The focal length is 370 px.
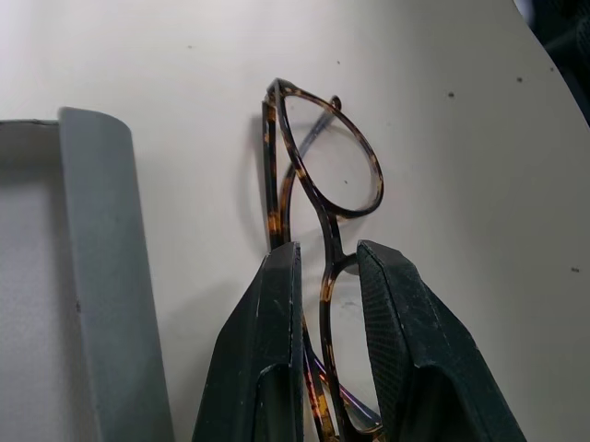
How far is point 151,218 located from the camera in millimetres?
121

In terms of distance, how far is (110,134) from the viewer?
10.2 cm

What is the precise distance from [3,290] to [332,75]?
0.449 ft

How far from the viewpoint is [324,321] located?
4.38 inches

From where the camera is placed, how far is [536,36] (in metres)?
0.178

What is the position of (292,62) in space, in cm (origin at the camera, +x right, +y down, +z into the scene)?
(-0.1, -6.5, 14.7)

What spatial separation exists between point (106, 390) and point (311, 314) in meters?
0.063

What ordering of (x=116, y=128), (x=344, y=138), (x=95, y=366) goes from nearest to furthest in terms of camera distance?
(x=95, y=366) → (x=116, y=128) → (x=344, y=138)

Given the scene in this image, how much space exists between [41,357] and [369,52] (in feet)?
0.530

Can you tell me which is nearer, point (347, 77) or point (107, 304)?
point (107, 304)

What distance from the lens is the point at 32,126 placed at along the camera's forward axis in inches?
3.93

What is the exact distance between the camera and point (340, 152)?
0.138m

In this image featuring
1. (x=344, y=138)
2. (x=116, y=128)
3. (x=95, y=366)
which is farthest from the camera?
(x=344, y=138)

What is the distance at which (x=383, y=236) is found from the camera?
5.15 inches

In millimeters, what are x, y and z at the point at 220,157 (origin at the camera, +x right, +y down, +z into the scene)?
(-27, -23, 131)

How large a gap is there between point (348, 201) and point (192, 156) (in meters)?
0.058

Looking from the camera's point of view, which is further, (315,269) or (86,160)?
(315,269)

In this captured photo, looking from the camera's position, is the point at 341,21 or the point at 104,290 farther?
the point at 341,21

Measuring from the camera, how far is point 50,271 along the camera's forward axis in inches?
4.33

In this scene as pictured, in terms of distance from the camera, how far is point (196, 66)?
0.140 m

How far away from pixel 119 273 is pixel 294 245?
46mm

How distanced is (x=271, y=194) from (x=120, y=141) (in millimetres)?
51

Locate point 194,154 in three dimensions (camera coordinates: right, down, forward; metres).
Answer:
(-0.036, -0.024, 0.130)
